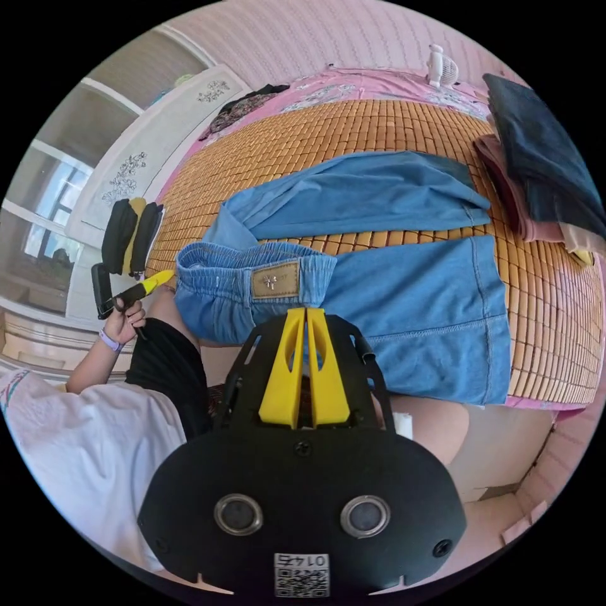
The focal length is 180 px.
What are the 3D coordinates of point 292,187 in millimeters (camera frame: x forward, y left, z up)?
(267, 16, 212)

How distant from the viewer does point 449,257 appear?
0.153 m

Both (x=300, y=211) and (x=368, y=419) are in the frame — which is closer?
(x=368, y=419)

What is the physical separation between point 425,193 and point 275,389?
0.924ft

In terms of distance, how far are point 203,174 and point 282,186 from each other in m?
0.482

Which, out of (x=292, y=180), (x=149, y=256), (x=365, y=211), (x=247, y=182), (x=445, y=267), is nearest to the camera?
(x=445, y=267)

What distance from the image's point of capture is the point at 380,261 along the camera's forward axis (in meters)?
0.190

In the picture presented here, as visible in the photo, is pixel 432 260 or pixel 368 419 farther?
pixel 432 260

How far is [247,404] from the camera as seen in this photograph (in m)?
0.062

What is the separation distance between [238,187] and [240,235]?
0.184 m

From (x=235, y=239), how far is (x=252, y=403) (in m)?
0.295

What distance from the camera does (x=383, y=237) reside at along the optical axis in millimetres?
202

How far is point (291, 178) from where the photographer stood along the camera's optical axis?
0.270m

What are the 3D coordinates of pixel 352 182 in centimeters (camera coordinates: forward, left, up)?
(22.1, -7.7, 18.9)

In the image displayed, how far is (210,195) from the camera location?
41.3 cm

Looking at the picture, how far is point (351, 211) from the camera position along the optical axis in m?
0.215

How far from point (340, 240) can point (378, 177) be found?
0.122 metres

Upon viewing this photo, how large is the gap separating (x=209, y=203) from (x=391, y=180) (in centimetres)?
45.0

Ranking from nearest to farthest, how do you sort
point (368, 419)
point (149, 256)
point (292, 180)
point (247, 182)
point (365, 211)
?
point (368, 419)
point (365, 211)
point (292, 180)
point (247, 182)
point (149, 256)

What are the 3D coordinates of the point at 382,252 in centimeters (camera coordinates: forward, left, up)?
(19.1, -9.6, 6.6)

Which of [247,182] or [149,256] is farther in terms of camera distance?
[149,256]

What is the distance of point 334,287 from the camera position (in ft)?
0.683

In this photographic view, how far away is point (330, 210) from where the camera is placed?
22.8 cm
